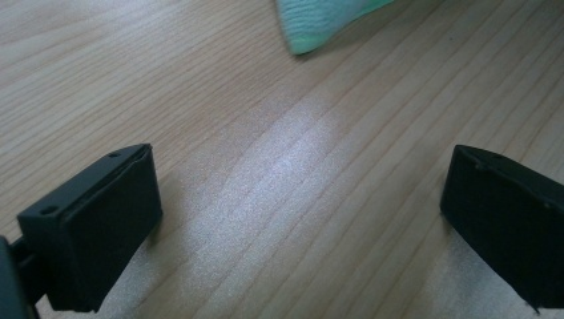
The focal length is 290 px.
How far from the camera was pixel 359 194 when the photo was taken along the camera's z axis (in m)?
0.099

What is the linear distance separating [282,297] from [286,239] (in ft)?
0.055

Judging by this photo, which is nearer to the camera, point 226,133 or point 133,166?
point 133,166

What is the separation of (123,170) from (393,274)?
0.082 meters

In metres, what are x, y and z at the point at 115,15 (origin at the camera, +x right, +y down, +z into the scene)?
(-0.076, -0.065, 0.129)

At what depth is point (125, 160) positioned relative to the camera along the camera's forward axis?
72mm

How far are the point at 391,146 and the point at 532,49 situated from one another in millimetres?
84

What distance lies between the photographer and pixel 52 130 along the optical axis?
106 mm

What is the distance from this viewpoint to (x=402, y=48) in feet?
0.408

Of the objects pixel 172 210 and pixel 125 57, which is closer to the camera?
pixel 172 210

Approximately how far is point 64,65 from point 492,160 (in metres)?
0.155

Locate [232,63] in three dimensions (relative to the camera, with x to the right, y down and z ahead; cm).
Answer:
(-2.1, -4.0, 12.0)

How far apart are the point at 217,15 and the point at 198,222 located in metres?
0.093

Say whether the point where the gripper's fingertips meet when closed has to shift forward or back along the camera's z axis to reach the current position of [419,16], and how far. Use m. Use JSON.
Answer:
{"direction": "forward", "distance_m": 0.019}

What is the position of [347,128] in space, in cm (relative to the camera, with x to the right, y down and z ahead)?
(2.5, -1.2, 10.9)

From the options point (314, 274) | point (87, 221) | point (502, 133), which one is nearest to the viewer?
point (87, 221)

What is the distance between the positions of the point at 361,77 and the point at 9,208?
134mm

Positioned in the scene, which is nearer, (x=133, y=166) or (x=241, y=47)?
(x=133, y=166)

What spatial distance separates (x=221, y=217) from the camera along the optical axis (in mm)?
95

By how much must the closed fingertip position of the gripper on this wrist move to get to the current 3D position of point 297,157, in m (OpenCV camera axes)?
(-0.004, -0.008, -0.010)

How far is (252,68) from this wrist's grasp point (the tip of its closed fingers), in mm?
50

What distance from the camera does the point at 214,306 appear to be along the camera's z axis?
85 mm

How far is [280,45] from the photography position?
124 millimetres

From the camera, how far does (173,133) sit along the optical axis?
107 millimetres

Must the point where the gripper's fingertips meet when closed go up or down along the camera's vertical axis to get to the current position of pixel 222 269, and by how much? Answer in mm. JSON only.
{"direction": "down", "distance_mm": 26}

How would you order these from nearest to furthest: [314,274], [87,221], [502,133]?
1. [87,221]
2. [314,274]
3. [502,133]

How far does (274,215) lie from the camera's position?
96mm
